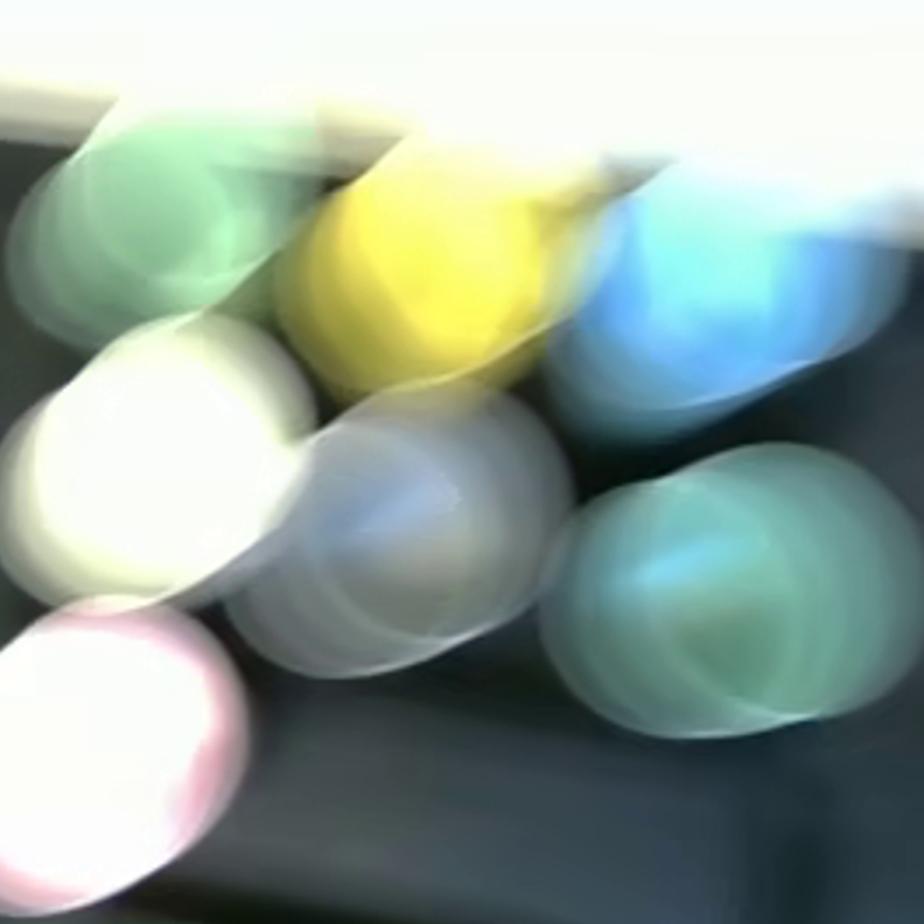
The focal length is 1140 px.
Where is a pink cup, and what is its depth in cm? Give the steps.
Pixel: (85, 747)
Edge pixels: (91, 603), (91, 901)
Span in the image = 901 − 603 = 298 px
Physical span ≈ 7.8 cm
Depth = focal length × physical span ÷ span in the image = 1140 × 7.8 ÷ 298 = 29.8 cm
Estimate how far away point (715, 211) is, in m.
0.348
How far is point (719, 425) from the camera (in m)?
0.370
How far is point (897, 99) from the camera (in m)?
0.339
